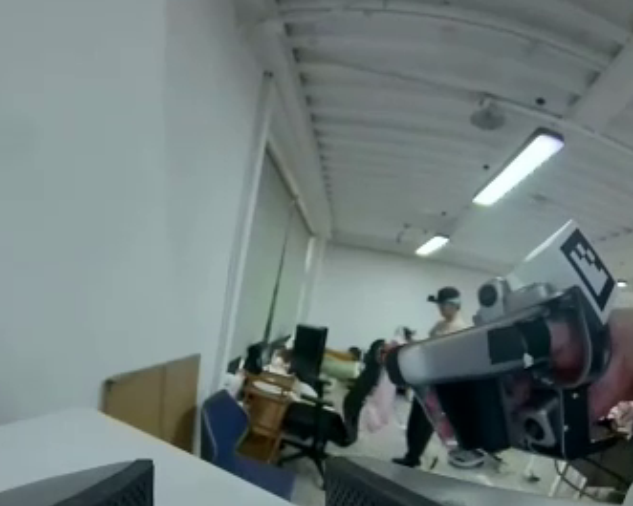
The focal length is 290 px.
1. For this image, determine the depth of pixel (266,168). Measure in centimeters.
263 cm
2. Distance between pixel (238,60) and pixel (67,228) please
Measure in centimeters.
127 cm
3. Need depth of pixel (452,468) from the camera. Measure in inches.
96 in
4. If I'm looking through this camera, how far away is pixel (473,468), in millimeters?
2478 mm
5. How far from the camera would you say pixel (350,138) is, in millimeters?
2817 mm
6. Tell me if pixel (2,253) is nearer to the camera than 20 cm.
no
